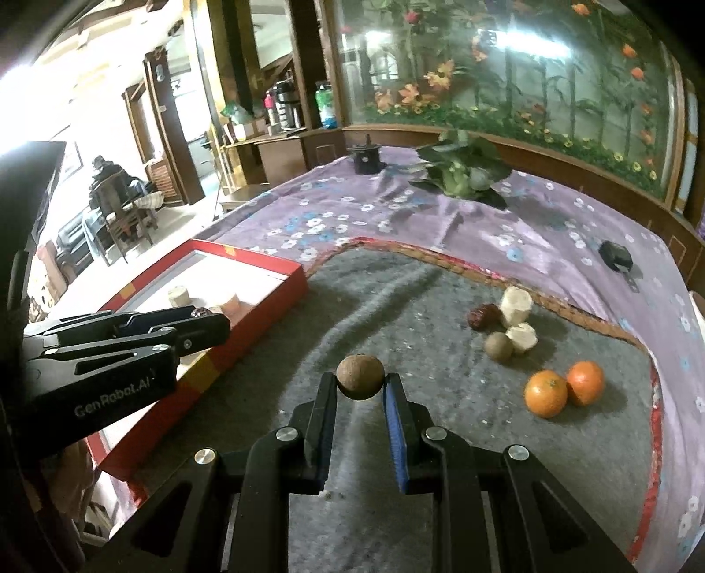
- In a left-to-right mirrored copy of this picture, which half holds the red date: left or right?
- left
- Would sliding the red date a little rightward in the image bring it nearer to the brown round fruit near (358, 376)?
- no
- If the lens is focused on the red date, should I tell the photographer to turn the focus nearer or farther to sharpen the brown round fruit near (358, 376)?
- nearer
